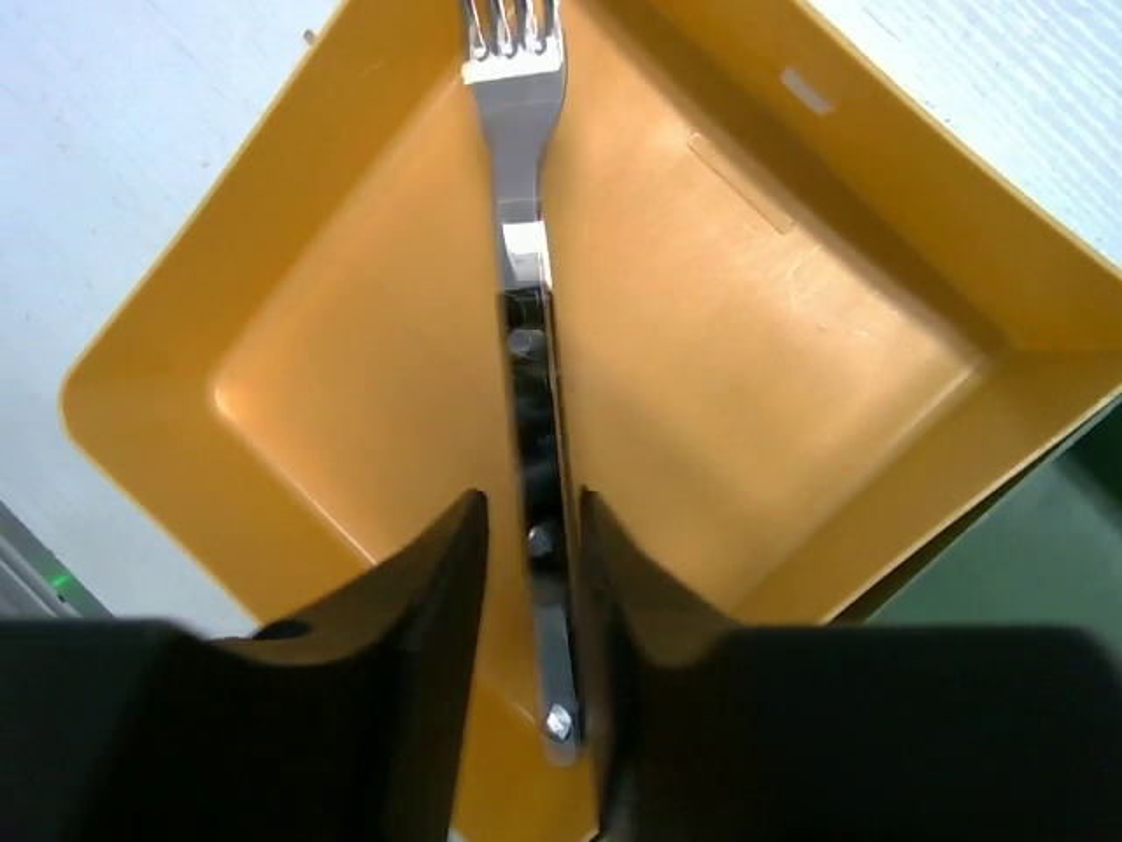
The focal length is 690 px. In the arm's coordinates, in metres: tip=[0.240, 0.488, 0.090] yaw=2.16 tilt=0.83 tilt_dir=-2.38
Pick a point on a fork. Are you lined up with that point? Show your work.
Fork: pixel (516, 65)
Spot straight below the gripper: (534, 506)
Error right in the image ~ -0.008 m
Error up in the image ~ 0.098 m
Image right, in the arm's axes = (cos(yaw), sin(yaw)) = (cos(2.16), sin(2.16)) = (-0.556, 0.831)
Image up, in the arm's axes = (-sin(yaw), cos(yaw)) = (-0.831, -0.556)
Move = error right * image right + error up * image up = -0.008 * (-0.556, 0.831) + 0.098 * (-0.831, -0.556) = (-0.077, -0.061) m
New position = tip + move = (0.240, 0.488) + (-0.077, -0.061) = (0.163, 0.427) m
Distance to move = sqrt((-0.077)**2 + (-0.061)**2) = 0.098 m
Lined up (within 0.02 m)? 0.098 >= 0.02, so no
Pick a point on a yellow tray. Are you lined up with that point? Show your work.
Yellow tray: pixel (828, 332)
Spot straight below the gripper: (534, 506)
Error right in the image ~ 0.072 m
Error up in the image ~ 0.043 m
Image right, in the arm's axes = (cos(yaw), sin(yaw)) = (cos(2.16), sin(2.16)) = (-0.556, 0.831)
Image up, in the arm's axes = (-sin(yaw), cos(yaw)) = (-0.831, -0.556)
Move = error right * image right + error up * image up = 0.072 * (-0.556, 0.831) + 0.043 * (-0.831, -0.556) = (-0.076, 0.036) m
New position = tip + move = (0.240, 0.488) + (-0.076, 0.036) = (0.164, 0.524) m
Distance to move = sqrt((-0.076)**2 + 0.036**2) = 0.084 m
Lined up (within 0.02 m)? 0.084 >= 0.02, so no
